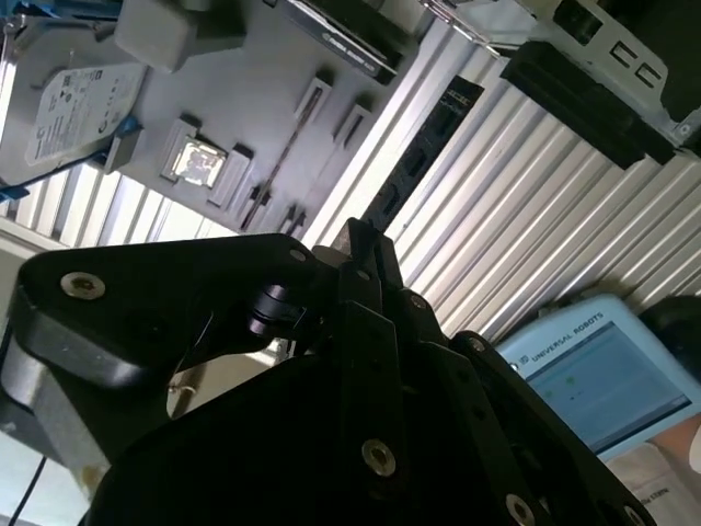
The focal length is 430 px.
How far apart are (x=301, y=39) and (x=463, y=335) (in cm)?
28.3

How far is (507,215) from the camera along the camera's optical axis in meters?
0.395

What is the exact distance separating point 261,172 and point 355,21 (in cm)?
13.9

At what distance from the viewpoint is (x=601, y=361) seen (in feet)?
1.434

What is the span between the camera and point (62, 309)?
66mm

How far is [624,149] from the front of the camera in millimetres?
226

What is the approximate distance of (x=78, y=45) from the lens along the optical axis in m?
0.234

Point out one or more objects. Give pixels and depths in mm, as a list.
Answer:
- tray [253, 99]: 340 mm

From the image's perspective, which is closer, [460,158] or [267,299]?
[267,299]

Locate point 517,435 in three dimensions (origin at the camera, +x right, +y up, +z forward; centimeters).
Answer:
(3.7, -3.8, 9.4)

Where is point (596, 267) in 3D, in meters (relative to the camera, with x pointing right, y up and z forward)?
(0.241, -0.006, 0.420)

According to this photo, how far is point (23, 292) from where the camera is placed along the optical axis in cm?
6.6

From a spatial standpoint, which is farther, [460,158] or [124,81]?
[460,158]

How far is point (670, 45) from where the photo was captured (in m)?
0.248

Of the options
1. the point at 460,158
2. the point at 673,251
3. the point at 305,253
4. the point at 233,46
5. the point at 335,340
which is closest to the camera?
the point at 335,340

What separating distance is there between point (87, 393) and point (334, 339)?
0.044 meters

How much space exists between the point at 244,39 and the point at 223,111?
56mm

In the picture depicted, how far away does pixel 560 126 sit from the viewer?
0.356 meters
